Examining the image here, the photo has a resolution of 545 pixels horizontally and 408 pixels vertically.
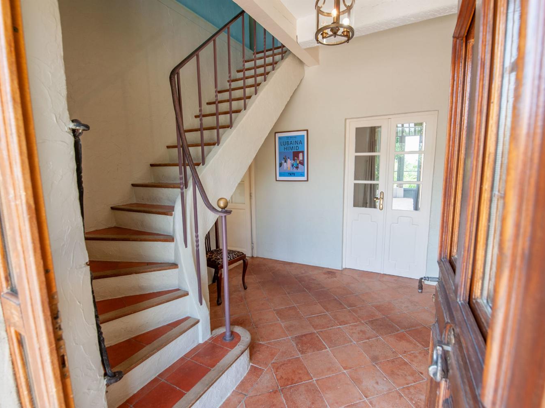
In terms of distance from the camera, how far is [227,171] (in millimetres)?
2312

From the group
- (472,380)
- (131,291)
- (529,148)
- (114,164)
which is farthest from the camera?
(114,164)

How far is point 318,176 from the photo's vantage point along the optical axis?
371cm

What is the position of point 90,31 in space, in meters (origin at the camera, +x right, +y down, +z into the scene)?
(-1.66, -1.59, 2.41)

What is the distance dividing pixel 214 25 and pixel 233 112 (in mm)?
1814

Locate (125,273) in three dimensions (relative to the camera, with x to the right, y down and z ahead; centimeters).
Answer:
(-104, 50, 185)

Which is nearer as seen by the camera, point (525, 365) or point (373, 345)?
point (525, 365)

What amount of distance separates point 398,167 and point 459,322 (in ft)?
9.87

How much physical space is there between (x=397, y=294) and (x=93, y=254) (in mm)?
3135

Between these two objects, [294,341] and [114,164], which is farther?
[114,164]

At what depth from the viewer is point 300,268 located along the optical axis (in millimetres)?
3850

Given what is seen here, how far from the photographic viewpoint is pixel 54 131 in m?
0.88

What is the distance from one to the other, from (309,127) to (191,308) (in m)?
2.81

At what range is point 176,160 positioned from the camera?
3151 millimetres

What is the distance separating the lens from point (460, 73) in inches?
36.6

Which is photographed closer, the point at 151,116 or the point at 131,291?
the point at 131,291

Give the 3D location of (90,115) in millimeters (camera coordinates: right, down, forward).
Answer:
(-1671, -815, 2423)

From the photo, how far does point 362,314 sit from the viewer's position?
8.58 feet

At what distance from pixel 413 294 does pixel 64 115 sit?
3420 mm

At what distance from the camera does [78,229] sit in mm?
975

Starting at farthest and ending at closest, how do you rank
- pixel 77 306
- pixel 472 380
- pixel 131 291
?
pixel 131 291 > pixel 77 306 > pixel 472 380

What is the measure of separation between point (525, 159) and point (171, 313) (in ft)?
6.69

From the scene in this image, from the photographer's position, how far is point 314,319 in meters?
2.55
